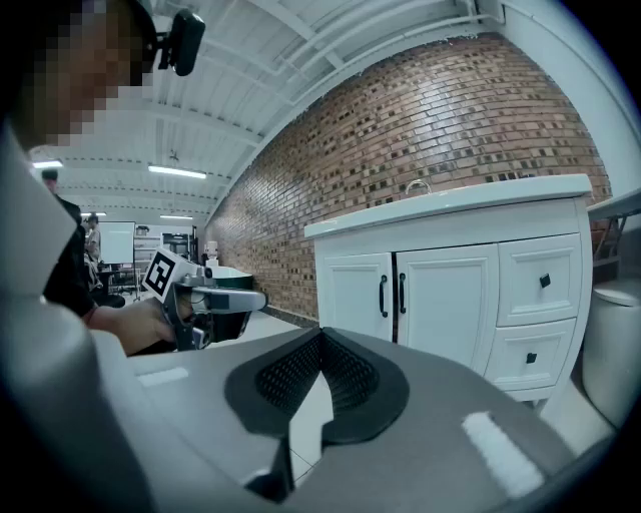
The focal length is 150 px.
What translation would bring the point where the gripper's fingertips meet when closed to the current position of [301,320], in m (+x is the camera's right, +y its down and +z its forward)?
(-0.194, 0.622, 1.359)

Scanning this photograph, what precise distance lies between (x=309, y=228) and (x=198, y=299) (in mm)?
511

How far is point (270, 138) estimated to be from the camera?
1945 millimetres

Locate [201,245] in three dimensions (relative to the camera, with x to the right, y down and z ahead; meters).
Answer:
(-4.596, -0.311, 4.920)

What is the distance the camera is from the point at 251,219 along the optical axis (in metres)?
2.26

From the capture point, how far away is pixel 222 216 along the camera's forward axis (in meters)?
3.68

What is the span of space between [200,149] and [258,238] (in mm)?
2476

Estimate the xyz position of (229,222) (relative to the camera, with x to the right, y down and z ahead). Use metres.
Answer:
(-2.136, -0.726, 3.174)

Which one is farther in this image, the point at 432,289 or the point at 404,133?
the point at 404,133

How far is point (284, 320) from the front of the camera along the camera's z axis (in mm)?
1670

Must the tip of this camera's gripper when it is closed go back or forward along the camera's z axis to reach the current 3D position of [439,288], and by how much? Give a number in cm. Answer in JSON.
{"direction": "forward", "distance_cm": 24.8}

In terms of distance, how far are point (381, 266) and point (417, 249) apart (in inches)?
4.89

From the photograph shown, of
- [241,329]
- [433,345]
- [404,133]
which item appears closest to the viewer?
[241,329]

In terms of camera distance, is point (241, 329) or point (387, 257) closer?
point (241, 329)

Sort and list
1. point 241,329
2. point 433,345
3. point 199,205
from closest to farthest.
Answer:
point 241,329, point 433,345, point 199,205

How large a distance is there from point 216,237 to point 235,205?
208.0 centimetres

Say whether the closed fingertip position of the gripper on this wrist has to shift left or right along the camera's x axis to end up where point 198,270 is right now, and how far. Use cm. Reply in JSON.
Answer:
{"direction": "left", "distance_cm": 19.7}

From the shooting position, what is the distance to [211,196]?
4158mm

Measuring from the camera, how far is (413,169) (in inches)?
30.40

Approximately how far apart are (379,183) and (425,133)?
454mm

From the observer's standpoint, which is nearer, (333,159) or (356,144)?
(356,144)

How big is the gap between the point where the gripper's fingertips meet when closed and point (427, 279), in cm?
41.1

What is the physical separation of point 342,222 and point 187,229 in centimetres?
611.3

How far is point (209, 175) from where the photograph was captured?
3136mm

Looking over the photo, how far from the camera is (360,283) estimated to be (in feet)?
1.73

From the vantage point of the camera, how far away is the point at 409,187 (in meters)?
0.79

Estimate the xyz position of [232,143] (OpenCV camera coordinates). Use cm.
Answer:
(-173.2, -215.4, 231.6)
